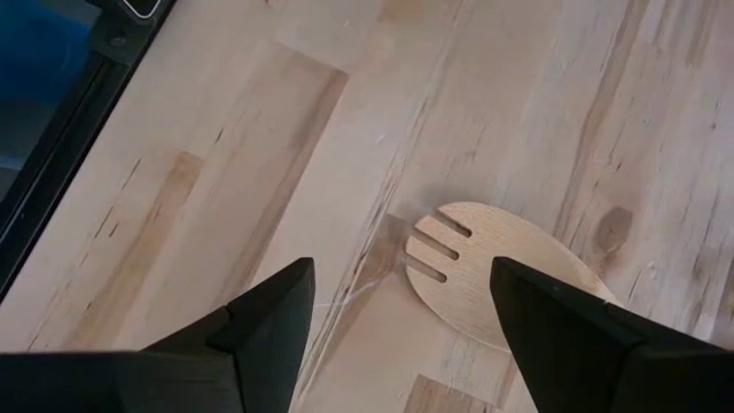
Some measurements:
(1) What side-to-side motion aligns the claw with the wooden fork seen at (473, 275) in inches? Digits only. Positive means right.
Solution: 1.5
(2) How far should the end effector advance along its axis to be level with the wooden fork seen at (473, 275) in inches? Digits only.
Solution: 2.4
(3) you need to point at the wooden fork seen at (473, 275) - up or down in your camera picture?
Solution: down
